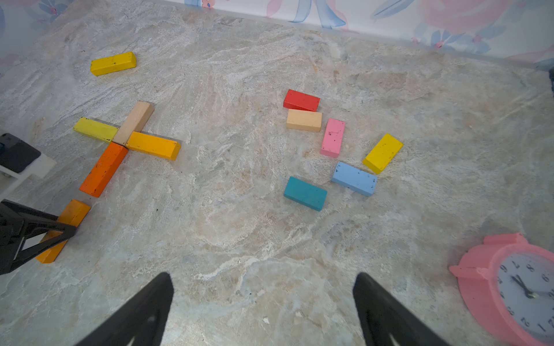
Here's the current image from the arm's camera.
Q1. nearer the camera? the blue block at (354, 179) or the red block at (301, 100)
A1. The blue block is closer to the camera.

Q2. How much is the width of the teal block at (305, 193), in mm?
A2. About 31 millimeters.

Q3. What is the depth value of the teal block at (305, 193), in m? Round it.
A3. 0.29 meters from the camera.

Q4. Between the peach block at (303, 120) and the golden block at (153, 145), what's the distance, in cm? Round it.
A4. They're about 26 centimeters apart.

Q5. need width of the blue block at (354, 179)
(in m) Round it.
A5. Somewhere near 0.03 meters.

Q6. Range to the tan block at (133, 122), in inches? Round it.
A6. About 14 inches.

